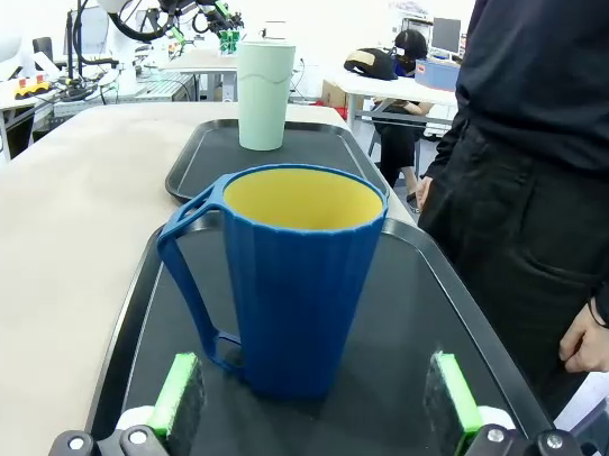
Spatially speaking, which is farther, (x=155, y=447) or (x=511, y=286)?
(x=511, y=286)

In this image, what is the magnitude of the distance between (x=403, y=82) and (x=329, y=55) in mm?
3331

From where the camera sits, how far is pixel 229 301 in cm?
29.7

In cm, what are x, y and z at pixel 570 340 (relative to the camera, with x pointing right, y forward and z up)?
(29.0, 36.4, -11.9)

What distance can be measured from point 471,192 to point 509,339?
0.18 m

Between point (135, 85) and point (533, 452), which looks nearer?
point (533, 452)

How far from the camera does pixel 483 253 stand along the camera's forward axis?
442mm

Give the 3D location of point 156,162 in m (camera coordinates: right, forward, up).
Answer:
(-0.210, 0.550, 0.095)

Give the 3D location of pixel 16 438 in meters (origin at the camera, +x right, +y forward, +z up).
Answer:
(-0.170, 0.170, -0.120)

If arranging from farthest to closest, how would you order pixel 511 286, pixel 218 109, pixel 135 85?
pixel 135 85, pixel 218 109, pixel 511 286

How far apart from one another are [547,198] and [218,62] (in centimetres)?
163.9

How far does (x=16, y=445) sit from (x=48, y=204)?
328 millimetres

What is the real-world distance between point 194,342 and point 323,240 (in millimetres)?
146

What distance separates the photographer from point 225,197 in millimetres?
182

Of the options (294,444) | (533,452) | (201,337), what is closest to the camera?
(533,452)

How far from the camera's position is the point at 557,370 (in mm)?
403

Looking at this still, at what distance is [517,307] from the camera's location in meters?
0.41

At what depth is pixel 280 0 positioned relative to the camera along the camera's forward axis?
13.443 feet

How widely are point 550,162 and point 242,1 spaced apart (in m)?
4.47

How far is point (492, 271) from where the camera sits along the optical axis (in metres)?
0.43

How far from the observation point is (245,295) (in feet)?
0.61

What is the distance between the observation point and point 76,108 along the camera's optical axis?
1613mm

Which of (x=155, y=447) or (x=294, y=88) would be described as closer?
(x=155, y=447)
